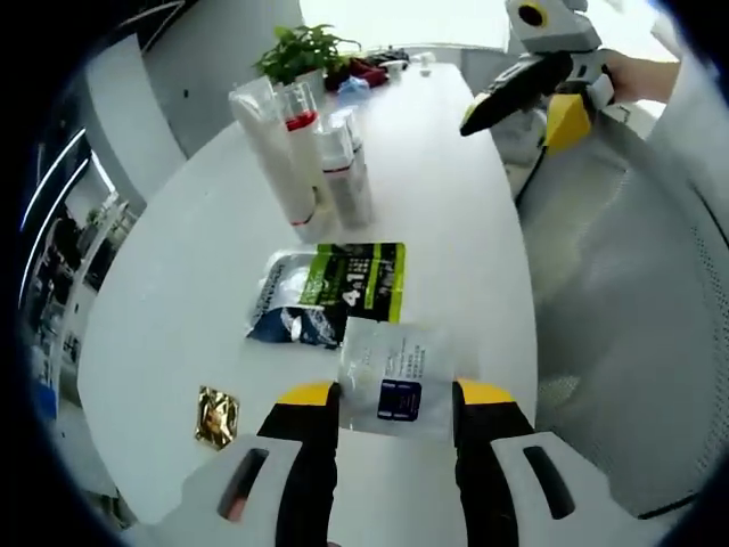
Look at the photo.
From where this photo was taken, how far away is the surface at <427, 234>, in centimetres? 25
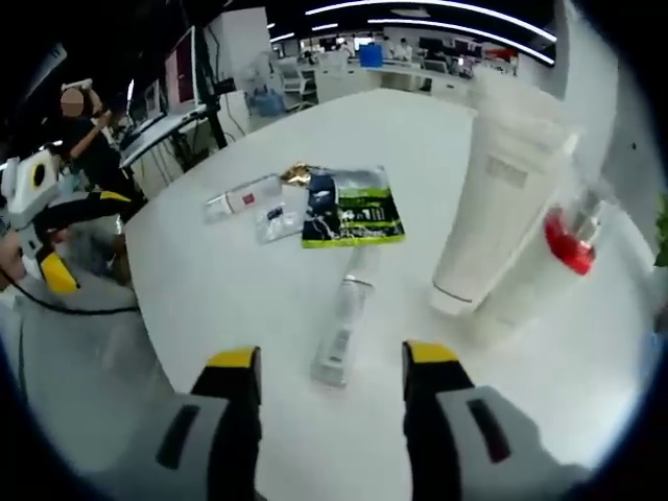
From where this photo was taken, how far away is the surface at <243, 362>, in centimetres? 9
